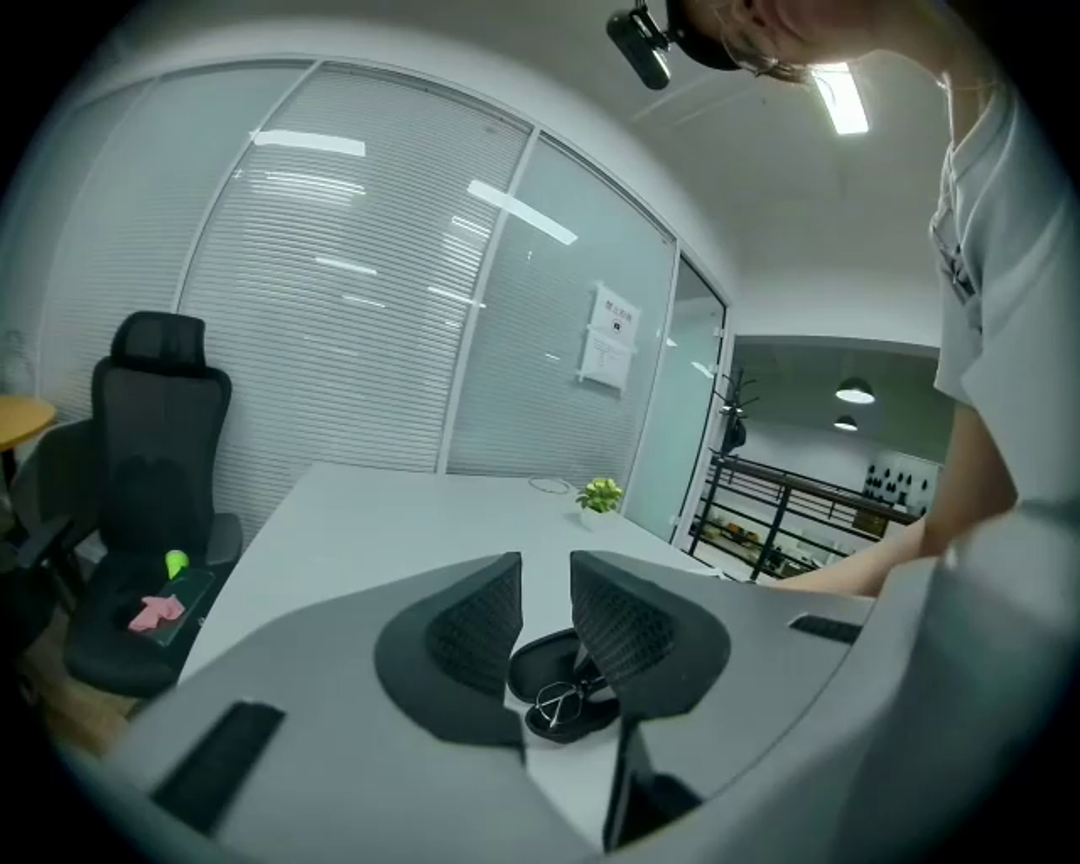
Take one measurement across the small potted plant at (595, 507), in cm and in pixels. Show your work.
Real span ≈ 14.2 cm
Endpoints: (582, 521), (617, 486)
Span in pixels = √((617 - 582)² + (521 - 486)²) = 49 px
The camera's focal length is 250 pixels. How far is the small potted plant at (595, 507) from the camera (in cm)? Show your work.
Depth = focal length × real span / span in pixels = 250 × 14.2 / 49 = 72.4 cm
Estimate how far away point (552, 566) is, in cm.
50.6
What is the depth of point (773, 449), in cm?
225.2
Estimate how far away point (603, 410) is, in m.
1.253
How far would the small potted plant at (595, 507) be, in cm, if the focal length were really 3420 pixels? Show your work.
Depth = focal length × real span / span in pixels = 3420 × 14.2 / 49 = 991.1 cm
